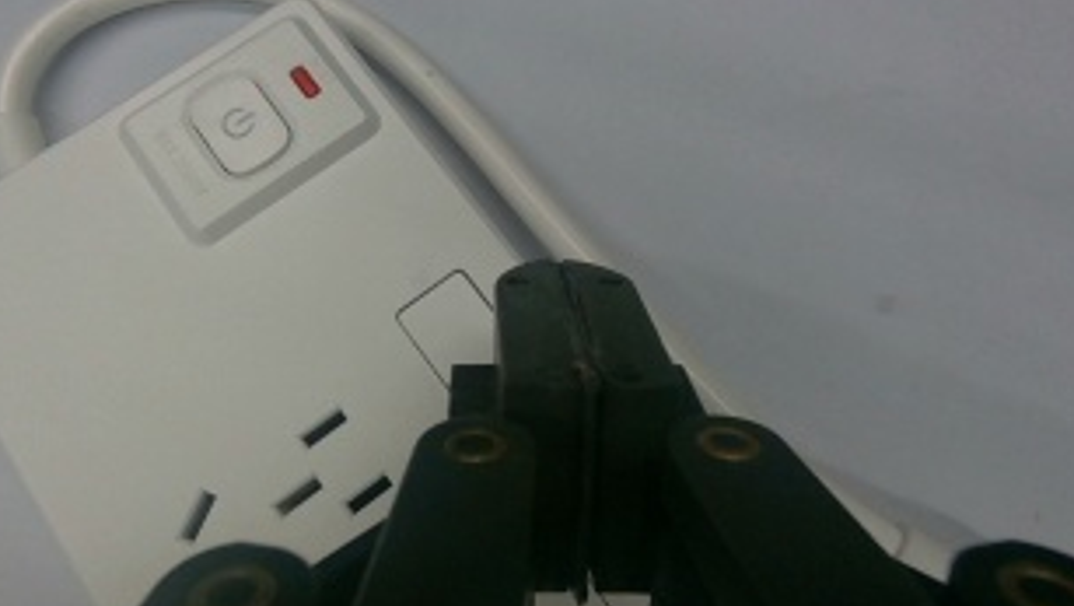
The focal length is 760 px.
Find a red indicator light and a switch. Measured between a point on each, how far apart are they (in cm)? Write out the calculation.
Red indicator light: pixel (299, 75), depth ≈ 13.5 cm
Switch: pixel (239, 124), depth ≈ 13.2 cm
Difference in the image plane ≈ 1.3 cm
Depth difference = 13.5 − 13.2 = 0.3 cm
Straight-line distance = √(difference in the image plane² + depth difference²) = √(1.3² + 0.3²) = 1.3 cm
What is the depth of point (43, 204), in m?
0.13
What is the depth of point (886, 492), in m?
0.14
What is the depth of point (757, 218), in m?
0.16
